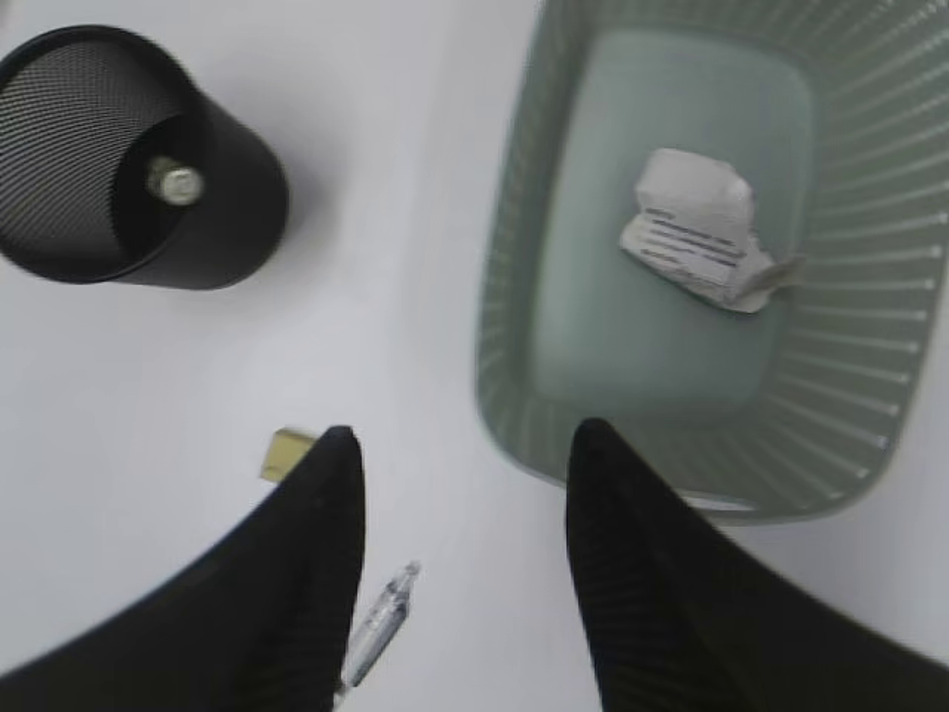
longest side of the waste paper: 7.4 centimeters
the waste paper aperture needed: 5.0 centimeters
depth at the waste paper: 30.3 centimeters
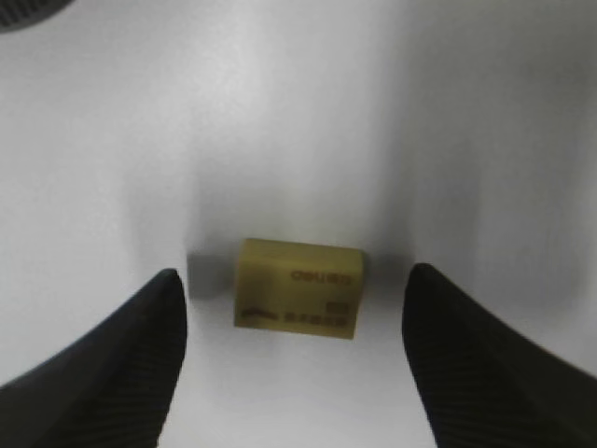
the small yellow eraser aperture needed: 3.2 centimeters
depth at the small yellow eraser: 11.4 centimeters
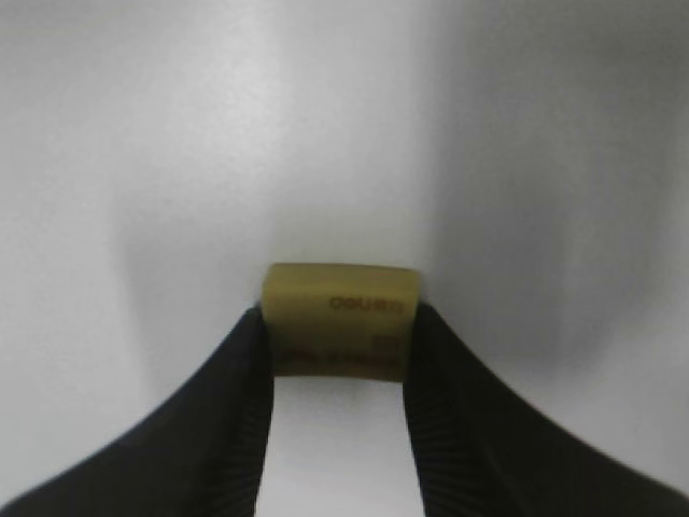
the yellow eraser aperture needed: 3.0 centimeters
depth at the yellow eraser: 10.5 centimeters
